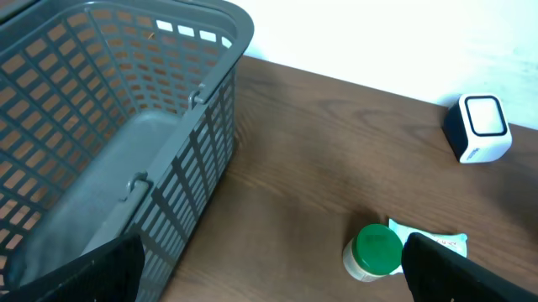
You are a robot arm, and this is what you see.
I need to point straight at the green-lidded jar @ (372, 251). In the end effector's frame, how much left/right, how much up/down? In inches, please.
5.5 inches right, then 8.5 inches down
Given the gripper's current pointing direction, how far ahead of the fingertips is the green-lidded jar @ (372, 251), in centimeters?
20.4 centimeters
